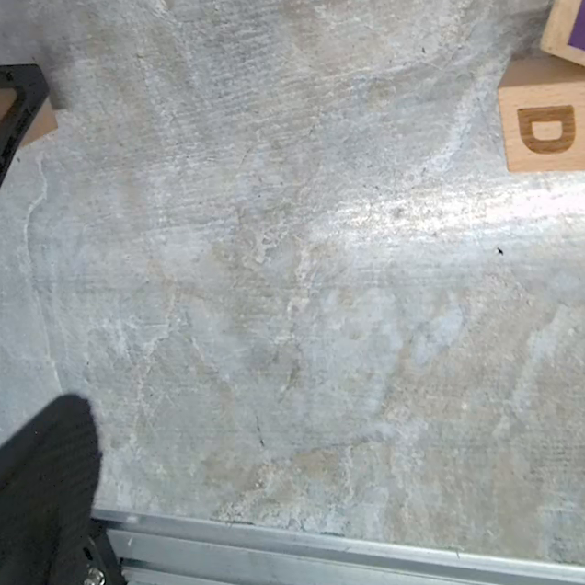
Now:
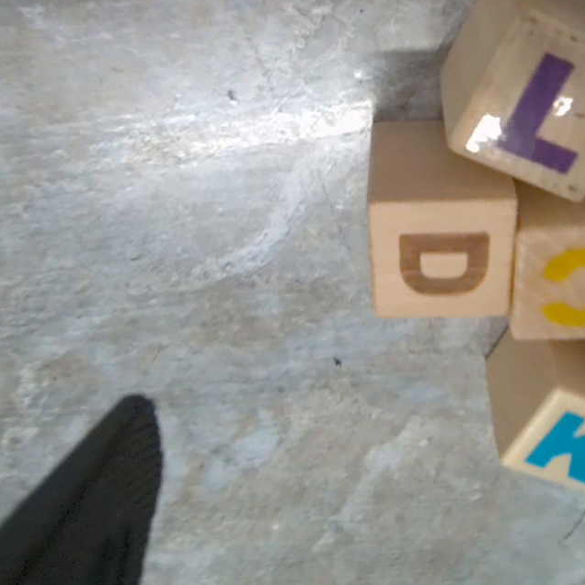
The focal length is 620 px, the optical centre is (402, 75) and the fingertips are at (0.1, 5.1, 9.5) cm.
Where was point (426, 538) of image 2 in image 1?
[584, 433]
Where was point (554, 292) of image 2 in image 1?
out of view
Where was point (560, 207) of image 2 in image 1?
out of view
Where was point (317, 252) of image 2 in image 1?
[480, 159]
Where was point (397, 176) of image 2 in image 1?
[516, 78]
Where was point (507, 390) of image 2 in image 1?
out of view
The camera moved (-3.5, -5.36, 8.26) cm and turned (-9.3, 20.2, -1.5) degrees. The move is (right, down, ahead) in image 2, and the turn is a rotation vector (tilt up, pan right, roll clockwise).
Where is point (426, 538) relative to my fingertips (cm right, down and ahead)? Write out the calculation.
In image 1: (584, 433)
Lens distortion: small
With the camera's turn undone = (584, 433) rotated by (9.3, -20.2, 1.5) degrees = (348, 301)
Disparity in y = 301 - 538 = -237 px
Pixels from centre = 301 - 75 = 226 px
Depth = (focal length * move down - pixels from centre * move ahead) / disparity = (620 * (-5.36) - 226 * 8.26) / (-237) = (-3323.2 - 1866.76) / (-237) = -5189.96 / (-237) = 21.9 cm
Right of the camera: about 0.9 cm
Down from the camera: about 15.3 cm
From the fingertips = (right, down, depth) - fingertips = (0.9, 15.3, 21.9) - (0.1, 5.1, 9.5) = (0.8, 10.2, 12.4) cm
Between the fingers? no
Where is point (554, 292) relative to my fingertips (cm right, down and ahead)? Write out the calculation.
In image 1: out of view, so can't triangulate
Depth by eye: about 13.2 cm
Right of the camera: about 3.2 cm
Down from the camera: about 4.3 cm
From the fingertips = (right, down, depth) - fingertips = (3.2, 4.3, 13.2) - (0.1, 5.1, 9.5) = (3.1, -0.8, 3.7) cm
Between the fingers? no
